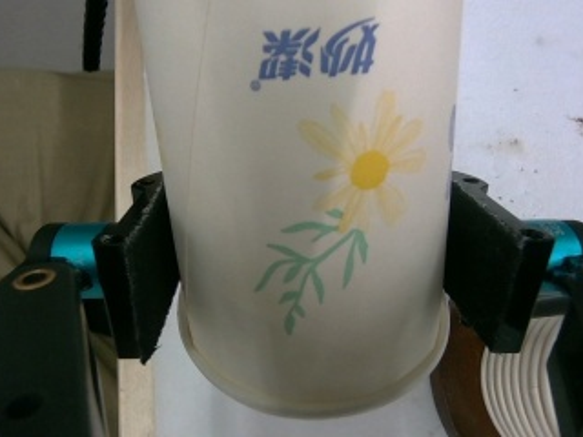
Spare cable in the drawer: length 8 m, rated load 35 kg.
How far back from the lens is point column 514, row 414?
around 16.0 centimeters

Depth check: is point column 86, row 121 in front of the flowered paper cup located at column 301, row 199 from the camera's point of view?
no

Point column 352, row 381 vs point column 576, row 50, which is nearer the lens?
point column 352, row 381

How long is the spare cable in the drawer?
8 m

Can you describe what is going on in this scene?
A pale paper cup with a yellow flower and blue characters printed on it is held between two black gripper fingers with teal parts. Behind it are a whitish surface with a light wooden edge, some tan fabric on the left, and a brown object with pale ridges at the lower right.

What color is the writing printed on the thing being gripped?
Blue

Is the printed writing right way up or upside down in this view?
Upside down

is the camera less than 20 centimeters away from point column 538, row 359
yes

